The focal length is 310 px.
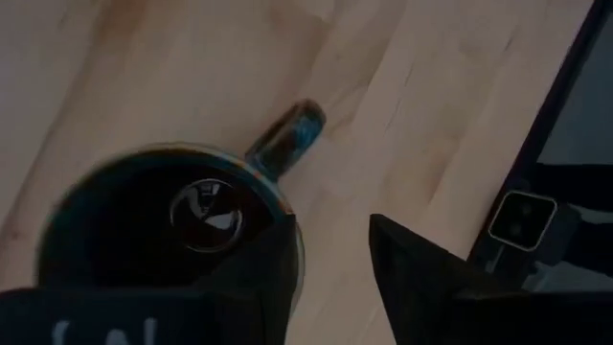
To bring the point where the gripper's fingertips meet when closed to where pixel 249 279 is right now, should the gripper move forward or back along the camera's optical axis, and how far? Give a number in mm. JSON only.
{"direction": "back", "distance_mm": 48}

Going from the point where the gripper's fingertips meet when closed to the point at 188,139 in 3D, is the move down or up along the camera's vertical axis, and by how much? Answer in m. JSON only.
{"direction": "up", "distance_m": 0.044}

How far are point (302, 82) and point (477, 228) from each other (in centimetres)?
19.7

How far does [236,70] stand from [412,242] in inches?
7.30

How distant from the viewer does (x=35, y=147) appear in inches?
7.85

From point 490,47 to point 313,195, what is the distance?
0.639 ft

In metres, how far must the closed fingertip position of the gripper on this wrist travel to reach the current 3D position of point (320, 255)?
0.143

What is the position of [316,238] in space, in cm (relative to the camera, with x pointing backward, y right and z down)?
(-24.4, 0.6, 4.9)

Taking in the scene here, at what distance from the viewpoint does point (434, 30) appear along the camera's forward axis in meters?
0.248

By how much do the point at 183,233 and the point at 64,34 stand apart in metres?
0.149

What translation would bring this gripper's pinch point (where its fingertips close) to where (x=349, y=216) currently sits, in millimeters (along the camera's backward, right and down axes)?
(-138, 22, 13)

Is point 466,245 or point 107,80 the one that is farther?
point 466,245

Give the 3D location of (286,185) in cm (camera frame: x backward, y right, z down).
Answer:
(-23.5, -1.7, 0.8)

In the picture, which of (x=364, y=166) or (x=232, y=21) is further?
(x=364, y=166)

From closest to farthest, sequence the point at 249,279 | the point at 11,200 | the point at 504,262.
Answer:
1. the point at 249,279
2. the point at 11,200
3. the point at 504,262

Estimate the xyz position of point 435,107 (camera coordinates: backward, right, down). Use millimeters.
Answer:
(-254, 104, -56)

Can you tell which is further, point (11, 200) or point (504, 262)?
point (504, 262)

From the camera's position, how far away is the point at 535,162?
0.277 meters

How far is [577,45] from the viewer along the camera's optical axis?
274 millimetres

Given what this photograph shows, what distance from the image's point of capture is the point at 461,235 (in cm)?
27.0

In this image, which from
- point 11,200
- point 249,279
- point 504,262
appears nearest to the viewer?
point 249,279

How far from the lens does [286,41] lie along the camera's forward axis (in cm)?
22.6

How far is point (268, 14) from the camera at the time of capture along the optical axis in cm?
22.2

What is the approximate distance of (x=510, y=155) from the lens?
272mm

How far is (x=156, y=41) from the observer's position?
209 millimetres

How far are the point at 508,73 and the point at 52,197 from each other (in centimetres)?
36.2

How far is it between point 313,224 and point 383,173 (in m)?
0.069
